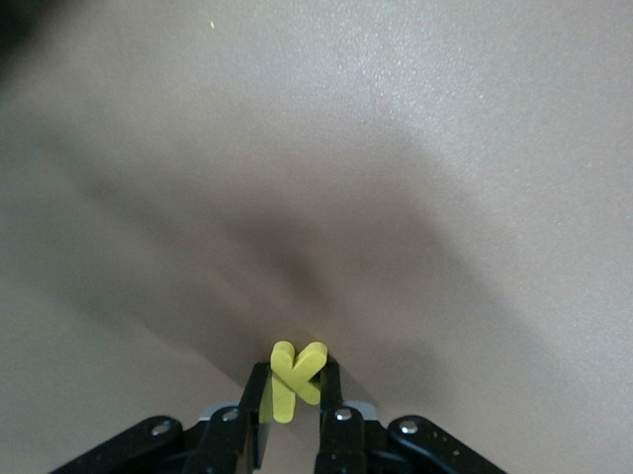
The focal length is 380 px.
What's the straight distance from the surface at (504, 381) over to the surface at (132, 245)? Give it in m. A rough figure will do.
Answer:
0.16 m
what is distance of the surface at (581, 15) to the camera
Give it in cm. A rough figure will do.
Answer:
It's roughly 12 cm from the lens.
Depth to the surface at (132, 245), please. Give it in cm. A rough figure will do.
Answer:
The surface at (132, 245) sits about 15 cm away.
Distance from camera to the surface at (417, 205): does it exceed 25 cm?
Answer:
No.
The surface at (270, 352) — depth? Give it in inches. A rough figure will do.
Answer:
About 6 in.
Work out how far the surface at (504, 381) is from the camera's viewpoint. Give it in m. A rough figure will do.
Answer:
The camera is 0.15 m from the surface at (504, 381).
